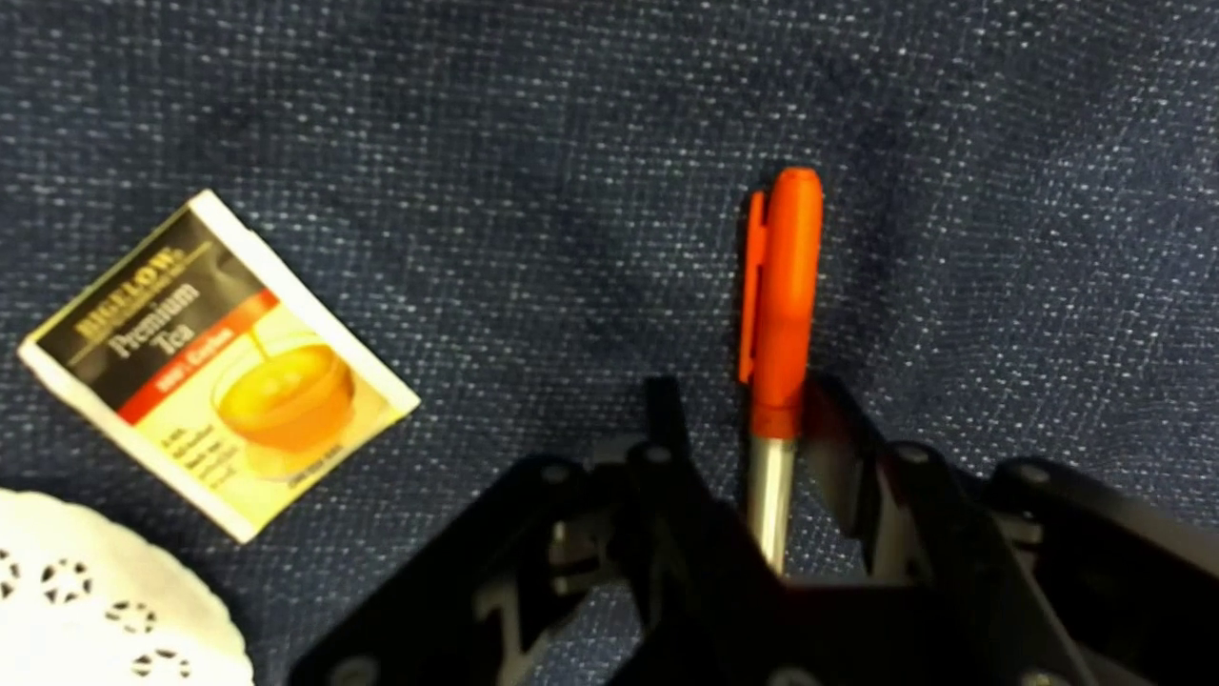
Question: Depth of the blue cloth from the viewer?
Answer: roughly 5.8 inches

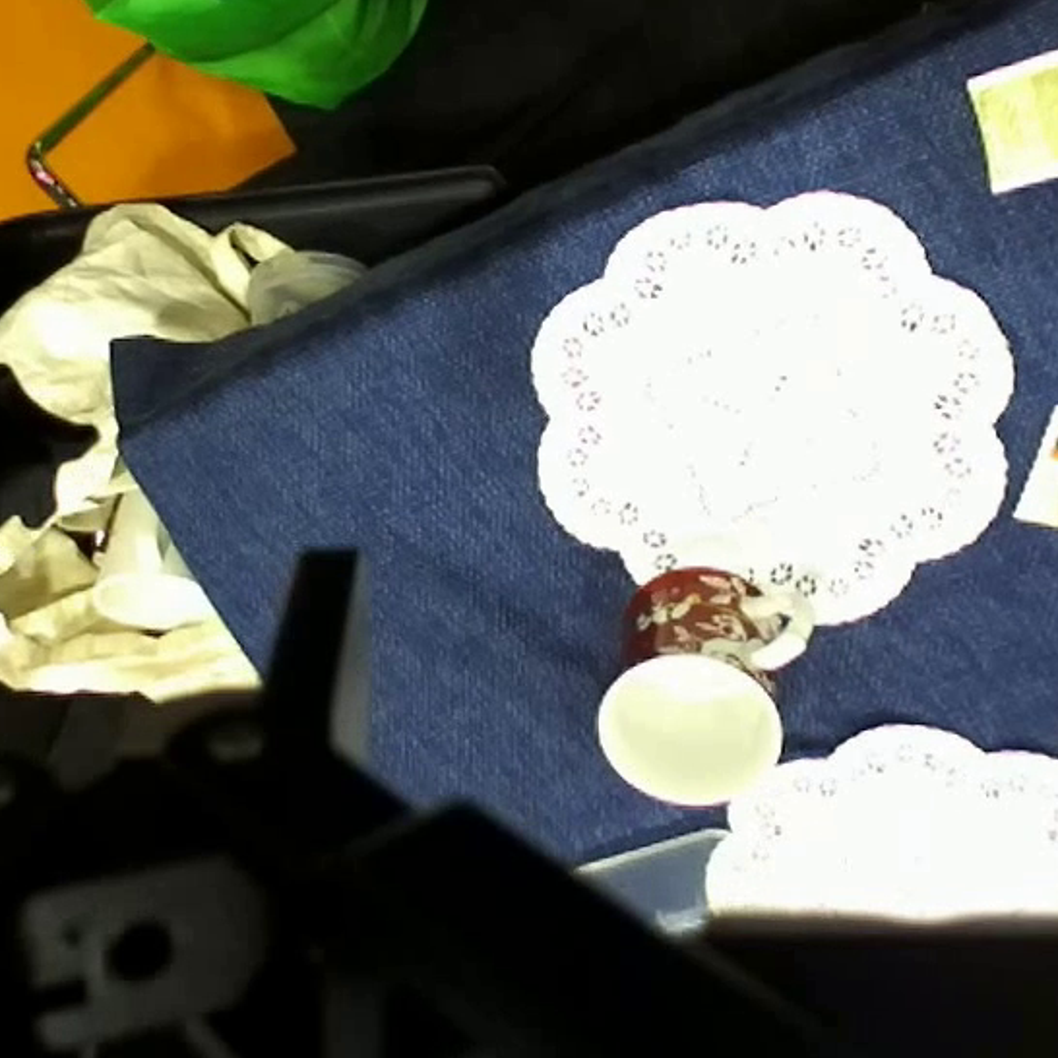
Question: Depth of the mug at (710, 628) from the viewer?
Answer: roughly 29.2 inches

